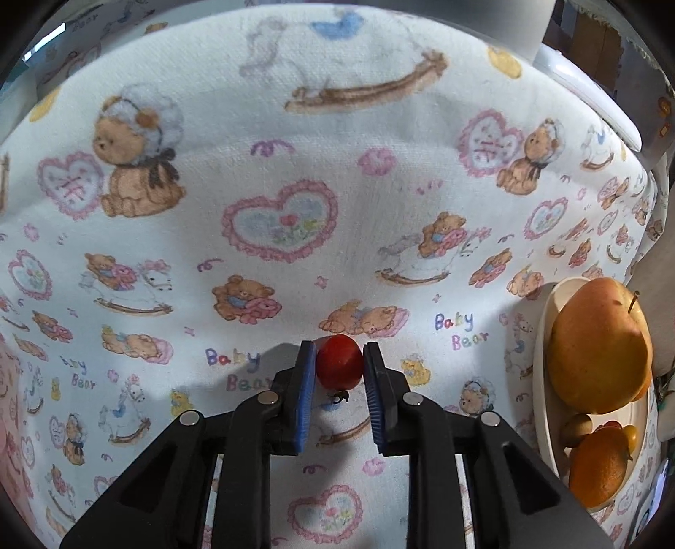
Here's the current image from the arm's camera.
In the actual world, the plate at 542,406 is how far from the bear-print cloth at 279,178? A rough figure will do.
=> 0.16 m
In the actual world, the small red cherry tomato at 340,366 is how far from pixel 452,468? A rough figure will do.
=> 0.07 m
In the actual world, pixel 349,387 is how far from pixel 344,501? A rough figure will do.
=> 0.06 m
